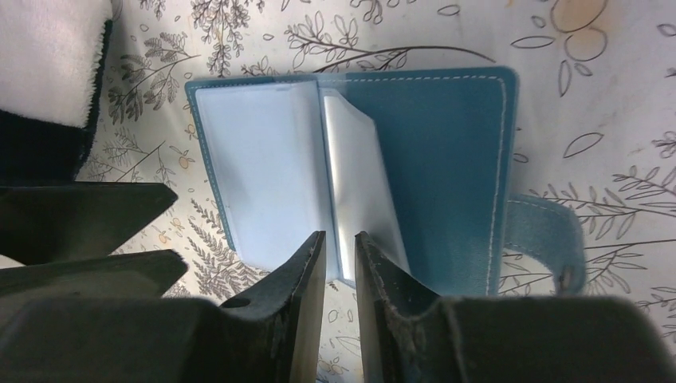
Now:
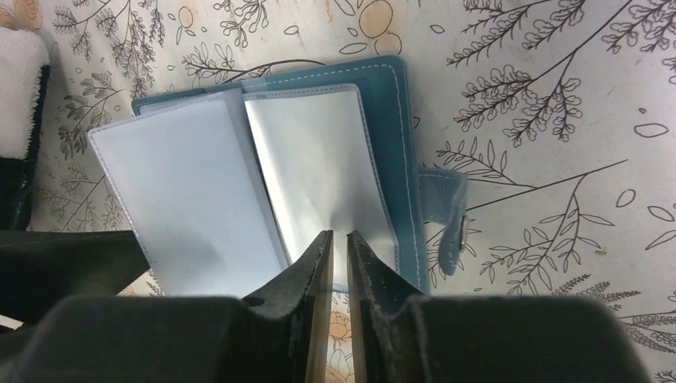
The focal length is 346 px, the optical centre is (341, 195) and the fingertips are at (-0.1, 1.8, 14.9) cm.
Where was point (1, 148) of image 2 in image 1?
[60, 115]
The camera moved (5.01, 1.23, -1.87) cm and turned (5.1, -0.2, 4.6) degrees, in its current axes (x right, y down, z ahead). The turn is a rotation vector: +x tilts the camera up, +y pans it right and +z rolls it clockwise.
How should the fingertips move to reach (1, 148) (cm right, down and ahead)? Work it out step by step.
Same point in image 1: (60, 115)
Lens distortion: small
Without the rotation = (60, 115) rotated by (-5.1, 0.2, -4.6) degrees = (62, 169)
Parallax in x = 62 - 1 = 61 px
Pixels from centre = 62 - 341 = -279 px
Depth = (focal length * move right - pixels from centre * move ahead) / parallax = (346 * 5.01 - (-279) * (-1.87)) / 61 = (1733.46 - 521.73) / 61 = 1211.73 / 61 = 19.9 cm
Right of the camera ≈ -19.8 cm
Down from the camera ≈ -2.7 cm
From the fingertips = (right, down, depth) - fingertips = (-19.8, -2.7, 19.9) - (-0.1, 1.8, 14.9) = (-19.7, -4.5, 5.0) cm
Between the fingers? no
